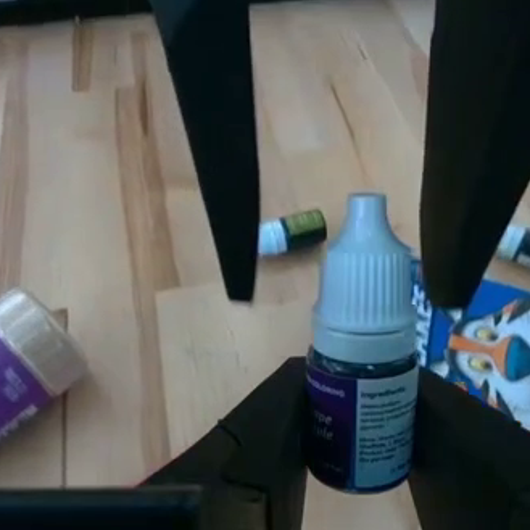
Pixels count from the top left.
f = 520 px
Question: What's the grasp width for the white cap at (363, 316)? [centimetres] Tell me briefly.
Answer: roughly 1.4 cm

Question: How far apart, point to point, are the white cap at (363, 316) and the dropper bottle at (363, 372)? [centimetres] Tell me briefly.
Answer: About 0.9 cm, straight-line.

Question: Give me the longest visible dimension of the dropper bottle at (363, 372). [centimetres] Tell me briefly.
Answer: Somewhere around 4.8 cm.

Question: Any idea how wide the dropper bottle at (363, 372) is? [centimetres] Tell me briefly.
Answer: Something like 1.6 cm.

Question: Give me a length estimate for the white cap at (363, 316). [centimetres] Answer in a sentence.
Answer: It comes to about 2.6 cm.

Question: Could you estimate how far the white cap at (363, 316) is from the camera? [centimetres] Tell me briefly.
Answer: Looks like 7.9 cm.

